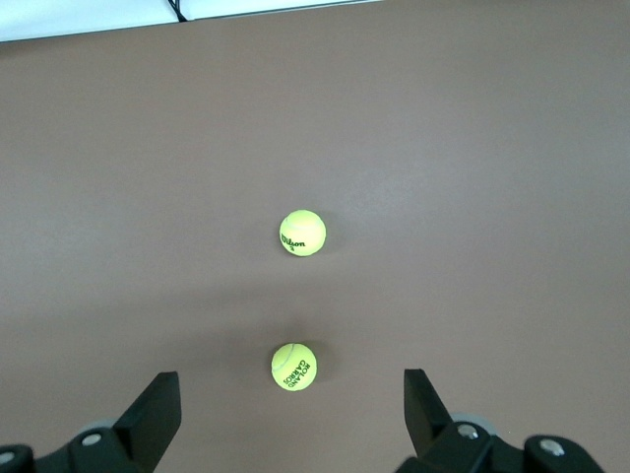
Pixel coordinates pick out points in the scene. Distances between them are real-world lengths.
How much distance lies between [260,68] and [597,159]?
1.794 ft

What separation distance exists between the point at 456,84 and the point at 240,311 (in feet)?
1.616

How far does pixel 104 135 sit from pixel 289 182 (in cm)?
30.5

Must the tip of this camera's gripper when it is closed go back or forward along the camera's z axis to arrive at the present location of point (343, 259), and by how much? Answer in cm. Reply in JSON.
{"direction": "forward", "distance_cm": 43.6}

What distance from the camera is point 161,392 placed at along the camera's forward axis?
0.434 ft

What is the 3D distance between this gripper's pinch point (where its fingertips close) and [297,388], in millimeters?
420

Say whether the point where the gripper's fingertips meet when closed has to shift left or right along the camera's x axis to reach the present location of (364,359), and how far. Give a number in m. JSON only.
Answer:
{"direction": "right", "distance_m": 0.086}

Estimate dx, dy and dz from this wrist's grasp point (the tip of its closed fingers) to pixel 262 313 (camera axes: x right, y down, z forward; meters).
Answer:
(-0.076, 0.060, 0.439)

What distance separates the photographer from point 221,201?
1.972 ft

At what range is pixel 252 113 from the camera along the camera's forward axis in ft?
1.964

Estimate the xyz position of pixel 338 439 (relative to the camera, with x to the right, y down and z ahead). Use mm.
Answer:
(33, 321, 603)

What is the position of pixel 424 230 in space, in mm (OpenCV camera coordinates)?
(168, -12, 597)

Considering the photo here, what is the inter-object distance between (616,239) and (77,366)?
88.0 cm

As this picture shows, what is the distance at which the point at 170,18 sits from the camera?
1.961ft

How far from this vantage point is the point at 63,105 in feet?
1.977

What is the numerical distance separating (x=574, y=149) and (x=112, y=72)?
2.425 feet

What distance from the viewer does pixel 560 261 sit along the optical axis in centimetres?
59.4

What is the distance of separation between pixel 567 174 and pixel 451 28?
0.293 m

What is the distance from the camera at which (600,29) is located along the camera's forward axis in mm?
589

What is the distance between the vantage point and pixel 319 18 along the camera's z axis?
1.954 ft

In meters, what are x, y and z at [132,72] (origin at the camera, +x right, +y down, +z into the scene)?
(-0.294, -0.263, 0.601)

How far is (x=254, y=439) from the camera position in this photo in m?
0.605
